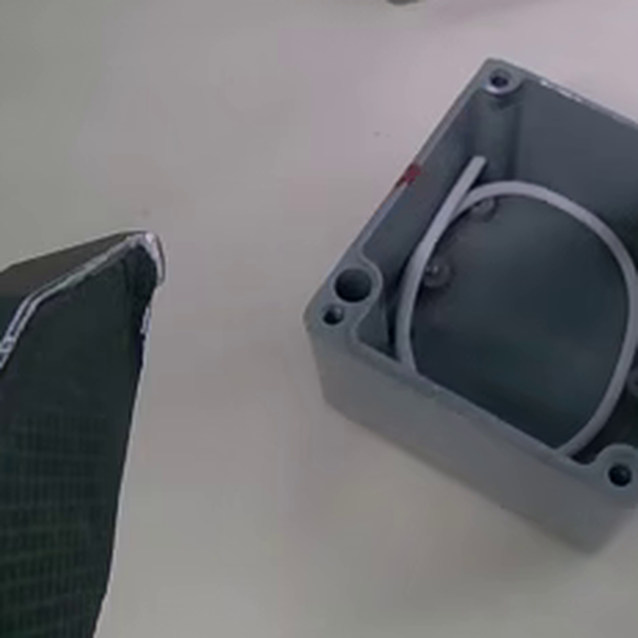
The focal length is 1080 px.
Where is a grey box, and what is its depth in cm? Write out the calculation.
Position in the image: (518, 334)
Edges: (439, 465), (624, 121)
Apparent size = √((624 − 439)² + (465 − 121)²) = 391 px
Physical size ≈ 8.3 cm
Distance = focal length × physical size ÷ apparent size = 1080 × 8.3 ÷ 391 = 22.9 cm
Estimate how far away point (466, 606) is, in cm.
22.3
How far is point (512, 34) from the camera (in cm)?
30.2
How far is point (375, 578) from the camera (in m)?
0.226
